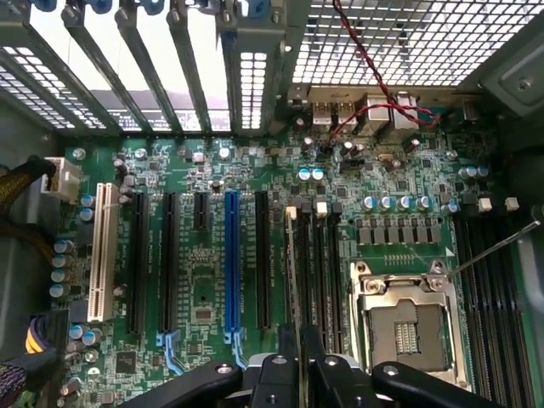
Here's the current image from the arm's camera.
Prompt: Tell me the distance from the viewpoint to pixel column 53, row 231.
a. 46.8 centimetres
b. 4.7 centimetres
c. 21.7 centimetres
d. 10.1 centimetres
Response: c.

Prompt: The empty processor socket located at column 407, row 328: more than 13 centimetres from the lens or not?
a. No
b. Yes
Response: b.

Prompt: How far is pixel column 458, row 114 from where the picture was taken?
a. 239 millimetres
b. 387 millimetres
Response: a.

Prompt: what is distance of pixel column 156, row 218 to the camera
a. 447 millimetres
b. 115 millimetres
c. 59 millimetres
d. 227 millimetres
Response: d.

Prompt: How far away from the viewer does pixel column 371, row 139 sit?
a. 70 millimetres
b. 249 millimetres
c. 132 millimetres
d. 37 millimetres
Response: b.

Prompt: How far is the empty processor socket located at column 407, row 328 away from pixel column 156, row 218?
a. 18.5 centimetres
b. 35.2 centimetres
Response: a.

